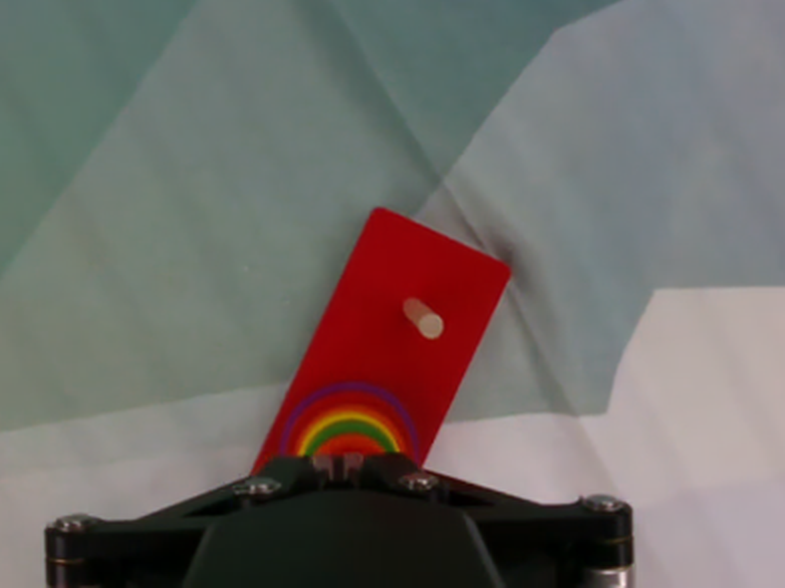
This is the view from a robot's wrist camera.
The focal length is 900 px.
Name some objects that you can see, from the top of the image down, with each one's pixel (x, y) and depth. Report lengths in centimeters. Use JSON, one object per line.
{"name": "small wooden peg", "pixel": [426, 320], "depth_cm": 28.4}
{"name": "red rectangular block", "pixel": [368, 380], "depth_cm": 34.7}

